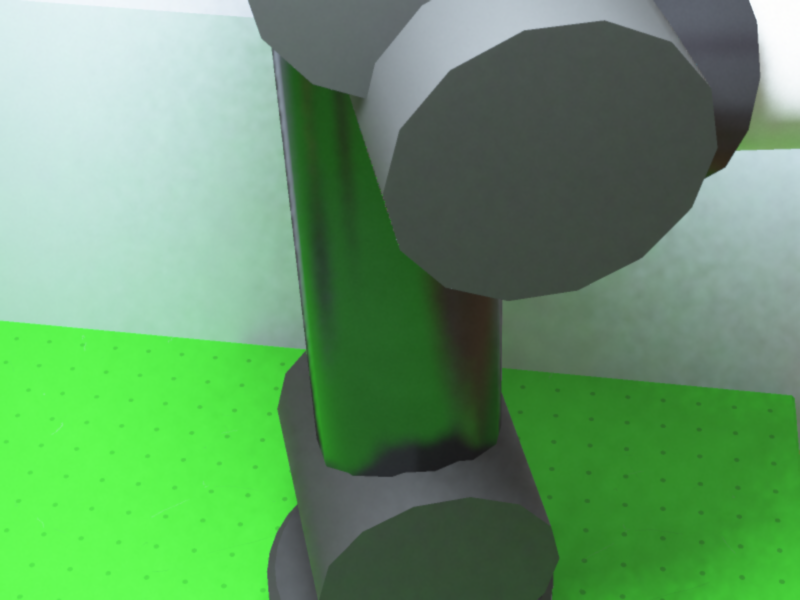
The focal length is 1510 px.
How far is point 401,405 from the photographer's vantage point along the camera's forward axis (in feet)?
1.876

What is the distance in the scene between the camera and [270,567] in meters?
0.699

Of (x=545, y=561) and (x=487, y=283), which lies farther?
(x=545, y=561)

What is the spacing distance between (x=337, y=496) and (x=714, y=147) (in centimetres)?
23.6

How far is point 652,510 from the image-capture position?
0.768 m

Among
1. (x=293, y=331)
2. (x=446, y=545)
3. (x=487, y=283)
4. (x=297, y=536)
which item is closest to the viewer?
(x=487, y=283)

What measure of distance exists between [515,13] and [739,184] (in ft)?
1.153

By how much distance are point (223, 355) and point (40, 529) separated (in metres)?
0.148

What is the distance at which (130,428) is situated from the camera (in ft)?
2.649

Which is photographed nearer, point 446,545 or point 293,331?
point 446,545

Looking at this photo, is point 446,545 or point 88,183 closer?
point 446,545

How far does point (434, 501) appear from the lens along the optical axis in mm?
587

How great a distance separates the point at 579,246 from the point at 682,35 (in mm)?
72

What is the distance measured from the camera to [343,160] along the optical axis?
0.496 m

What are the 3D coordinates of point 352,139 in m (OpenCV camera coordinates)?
(-0.015, -0.052, 0.489)

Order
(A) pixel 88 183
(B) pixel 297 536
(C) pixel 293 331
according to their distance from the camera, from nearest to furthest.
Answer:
(B) pixel 297 536
(A) pixel 88 183
(C) pixel 293 331

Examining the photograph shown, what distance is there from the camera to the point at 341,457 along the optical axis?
1.997 ft

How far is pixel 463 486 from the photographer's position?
0.593 m

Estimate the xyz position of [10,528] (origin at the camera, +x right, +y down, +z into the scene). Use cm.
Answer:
(-19.5, 11.4, 75.7)

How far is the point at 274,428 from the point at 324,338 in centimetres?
25.1

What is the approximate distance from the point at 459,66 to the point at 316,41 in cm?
4.9

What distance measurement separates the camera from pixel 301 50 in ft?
1.431

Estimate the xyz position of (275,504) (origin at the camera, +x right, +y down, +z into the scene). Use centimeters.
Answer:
(-6.3, 10.4, 76.9)
